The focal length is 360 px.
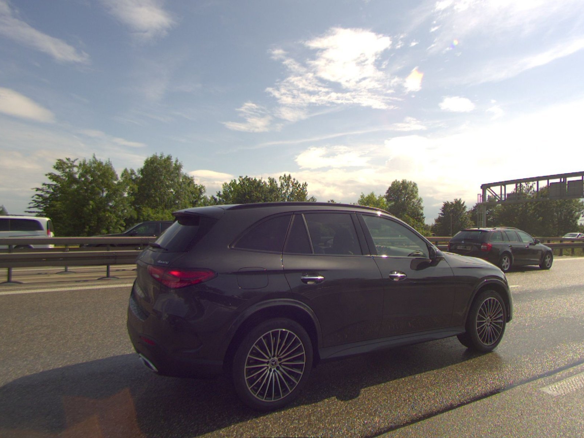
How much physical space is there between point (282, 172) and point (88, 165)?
780 inches

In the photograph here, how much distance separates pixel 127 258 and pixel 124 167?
3443 centimetres

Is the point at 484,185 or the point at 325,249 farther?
the point at 484,185

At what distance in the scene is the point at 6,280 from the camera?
8.10 m

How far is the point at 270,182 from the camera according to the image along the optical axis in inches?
1626

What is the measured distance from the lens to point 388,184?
5201 centimetres

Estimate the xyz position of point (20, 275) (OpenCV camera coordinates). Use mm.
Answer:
(-7090, 1406, 9400)

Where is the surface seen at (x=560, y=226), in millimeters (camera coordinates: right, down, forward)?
(51787, 1325, 69173)

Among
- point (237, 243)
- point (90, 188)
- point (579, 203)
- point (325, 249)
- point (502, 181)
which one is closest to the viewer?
point (237, 243)

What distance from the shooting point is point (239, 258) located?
2907 mm

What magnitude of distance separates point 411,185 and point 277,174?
68.2 ft

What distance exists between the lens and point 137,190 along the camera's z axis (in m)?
37.2

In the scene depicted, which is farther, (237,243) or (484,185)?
(484,185)

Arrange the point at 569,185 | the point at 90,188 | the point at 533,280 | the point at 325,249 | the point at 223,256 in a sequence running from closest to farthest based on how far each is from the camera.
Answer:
the point at 223,256 → the point at 325,249 → the point at 533,280 → the point at 90,188 → the point at 569,185

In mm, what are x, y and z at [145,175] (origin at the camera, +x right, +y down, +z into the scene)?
(-14979, -4232, 36866)

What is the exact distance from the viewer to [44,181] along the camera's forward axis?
3822cm

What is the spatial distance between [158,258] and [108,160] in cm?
3425

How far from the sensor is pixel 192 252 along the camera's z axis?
9.03ft

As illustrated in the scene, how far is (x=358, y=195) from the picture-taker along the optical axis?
62.9m

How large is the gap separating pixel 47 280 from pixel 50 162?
1464 inches

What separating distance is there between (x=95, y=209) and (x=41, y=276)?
82.0ft

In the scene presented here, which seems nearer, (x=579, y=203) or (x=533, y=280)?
(x=533, y=280)

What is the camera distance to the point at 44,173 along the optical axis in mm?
37278
